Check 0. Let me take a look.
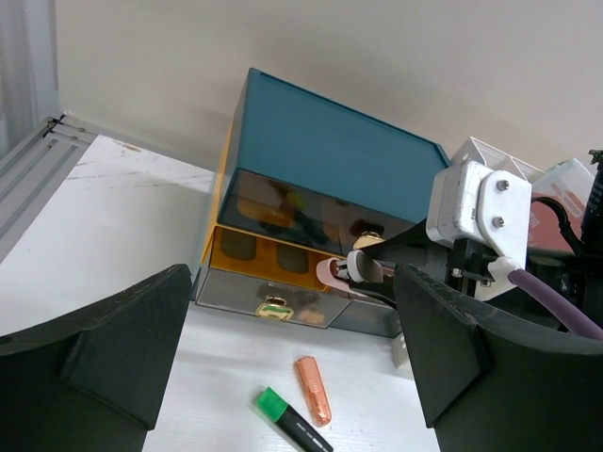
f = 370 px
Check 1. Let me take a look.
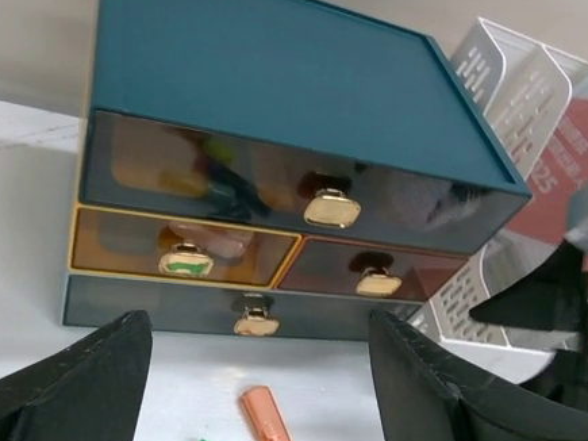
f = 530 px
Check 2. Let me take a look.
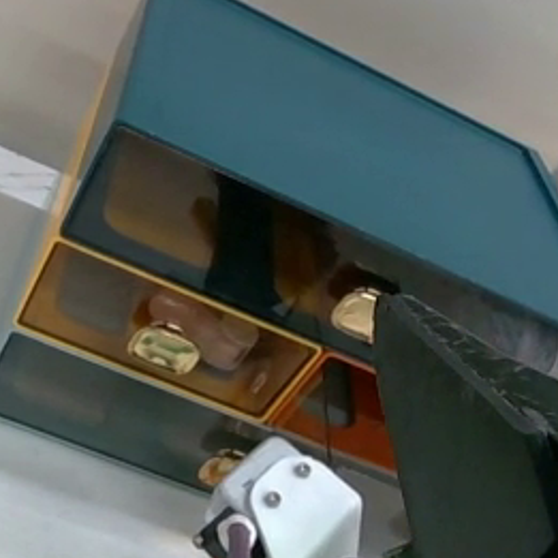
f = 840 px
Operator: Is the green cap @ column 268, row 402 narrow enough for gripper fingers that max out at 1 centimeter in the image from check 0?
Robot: no
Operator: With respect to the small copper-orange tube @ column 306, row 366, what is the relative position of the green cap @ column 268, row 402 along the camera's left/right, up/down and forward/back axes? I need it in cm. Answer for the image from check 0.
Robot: 4.4 centimeters to the left, 2.2 centimeters down, 5.4 centimeters back
